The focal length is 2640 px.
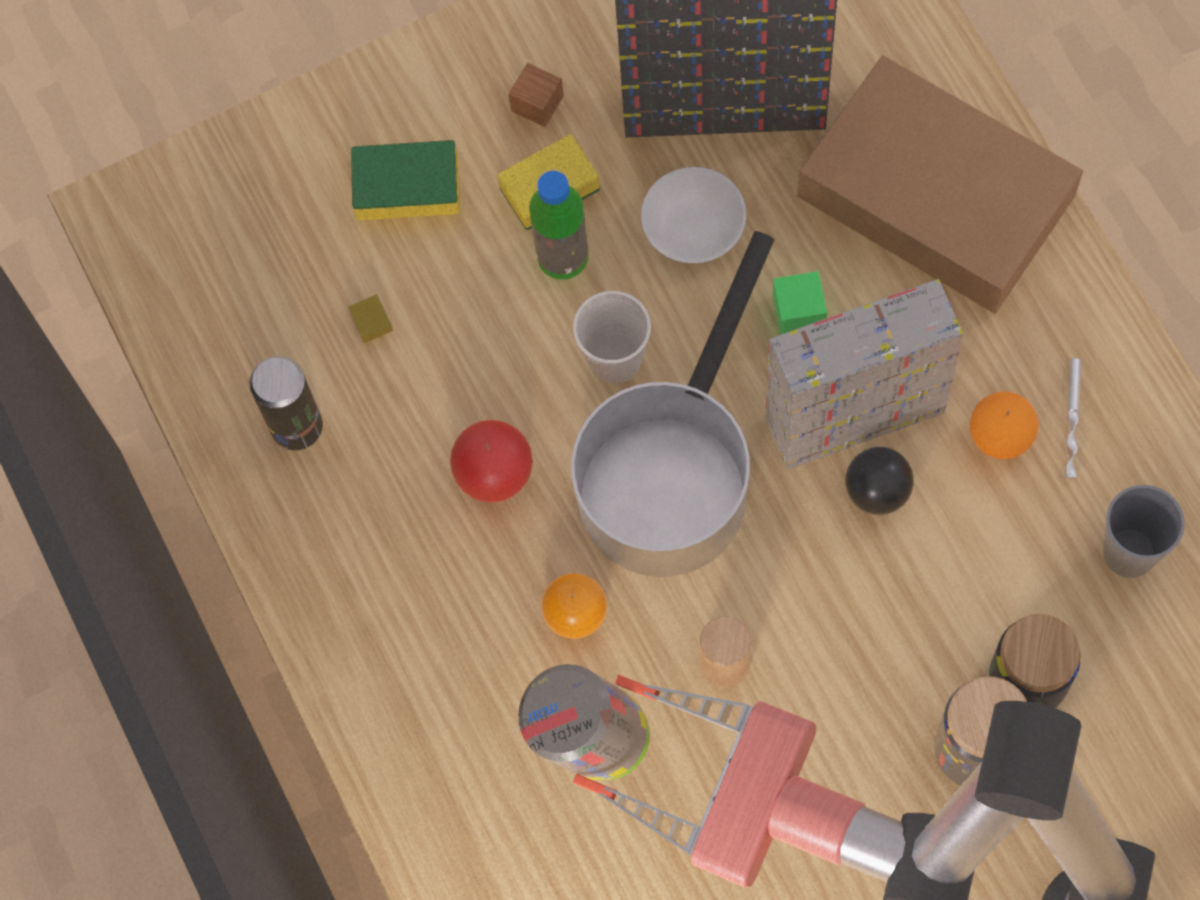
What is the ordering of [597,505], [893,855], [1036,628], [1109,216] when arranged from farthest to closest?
[1109,216] → [597,505] → [1036,628] → [893,855]

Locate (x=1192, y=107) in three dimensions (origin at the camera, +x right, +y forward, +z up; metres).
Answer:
(0.788, 3.509, 0.456)

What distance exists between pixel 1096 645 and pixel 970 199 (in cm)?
45.9

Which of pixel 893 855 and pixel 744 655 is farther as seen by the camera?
pixel 744 655

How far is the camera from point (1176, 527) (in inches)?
97.63

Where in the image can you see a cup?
(612, 335)

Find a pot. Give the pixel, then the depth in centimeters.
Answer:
[669, 458], 260.8 centimeters

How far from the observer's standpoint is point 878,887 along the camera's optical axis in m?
2.464

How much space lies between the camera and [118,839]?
3.244 m

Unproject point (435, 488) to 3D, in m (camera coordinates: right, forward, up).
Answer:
(-0.163, 2.612, -0.038)

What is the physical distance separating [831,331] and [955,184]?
0.296 meters

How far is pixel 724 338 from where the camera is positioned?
8.333 ft

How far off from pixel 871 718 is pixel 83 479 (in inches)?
30.77

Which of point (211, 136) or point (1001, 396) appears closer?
point (1001, 396)

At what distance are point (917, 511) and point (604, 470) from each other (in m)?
0.310

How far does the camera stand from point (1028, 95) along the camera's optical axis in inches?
138.77

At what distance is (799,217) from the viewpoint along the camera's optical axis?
2.691m

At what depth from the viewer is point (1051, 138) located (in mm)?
3503

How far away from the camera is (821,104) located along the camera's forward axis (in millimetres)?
2667
